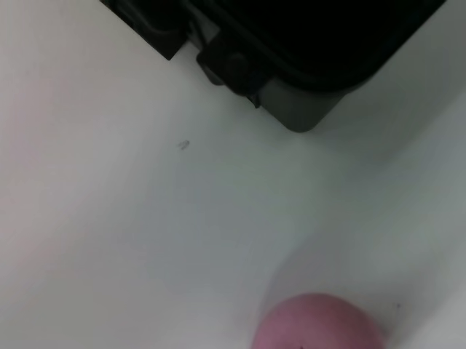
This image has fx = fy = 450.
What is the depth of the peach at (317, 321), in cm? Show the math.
Physical size: about 5.1 cm
Edge pixels: (261, 321), (374, 321)
Size in the image = 374 - 261 = 113 px
Distance = focal length * physical size / size in the image = 450 * 5.1 / 113 = 20.3 cm
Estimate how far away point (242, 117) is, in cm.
22.0
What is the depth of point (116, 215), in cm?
22.5
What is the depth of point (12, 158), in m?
0.233
